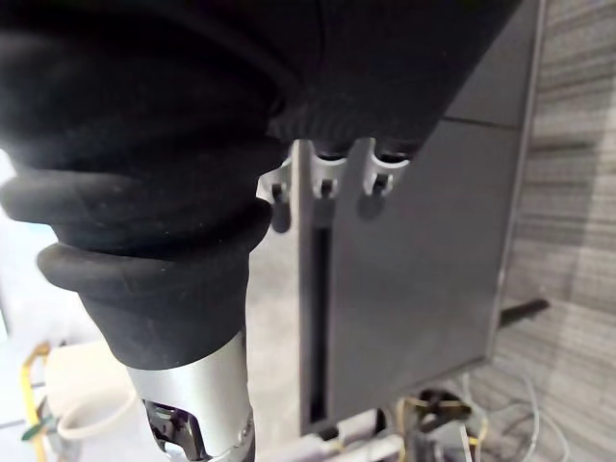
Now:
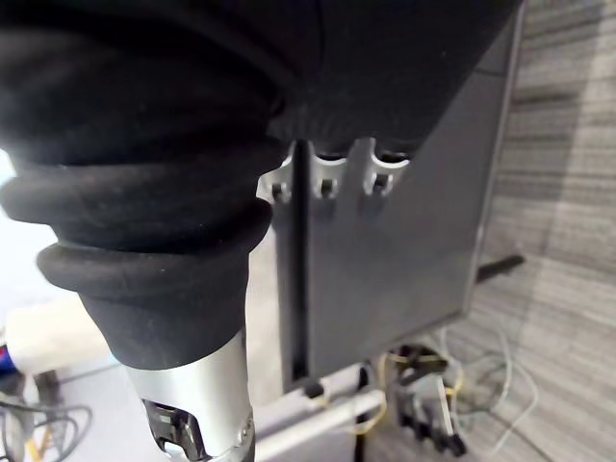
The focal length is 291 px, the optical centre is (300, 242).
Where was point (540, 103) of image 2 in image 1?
[557, 151]
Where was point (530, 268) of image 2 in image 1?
[556, 313]
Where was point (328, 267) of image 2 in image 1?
[348, 309]
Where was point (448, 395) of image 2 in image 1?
[471, 445]
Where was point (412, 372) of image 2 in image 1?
[433, 417]
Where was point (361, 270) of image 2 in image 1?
[380, 313]
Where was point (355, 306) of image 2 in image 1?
[374, 349]
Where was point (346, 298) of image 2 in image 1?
[365, 341]
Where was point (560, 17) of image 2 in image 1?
[574, 72]
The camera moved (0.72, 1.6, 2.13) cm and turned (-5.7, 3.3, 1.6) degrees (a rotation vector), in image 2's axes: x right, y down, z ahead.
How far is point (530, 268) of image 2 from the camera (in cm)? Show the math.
In image 1: (556, 313)
Lens distortion: small
With the camera's turn undone = (556, 313) rotated by (5.7, -3.3, -1.6) degrees = (525, 274)
Parallax in y = 274 - 268 = 6 px, too small to triangulate
Estimated depth: about 62.7 cm
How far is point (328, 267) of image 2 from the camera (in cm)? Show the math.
In image 1: (348, 309)
Lens distortion: small
With the camera's turn undone = (348, 309) rotated by (5.7, -3.3, -1.6) degrees = (332, 278)
Parallax in y = 278 - 267 = 11 px
Pixels from centre = 278 - 242 = 36 px
Depth = (focal length * move down - pixels from centre * move ahead) / parallax = (291 * 1.6 - 36 * 2.13) / 11 = (465.6 - 76.68) / 11 = 388.92 / 11 = 35.4 cm
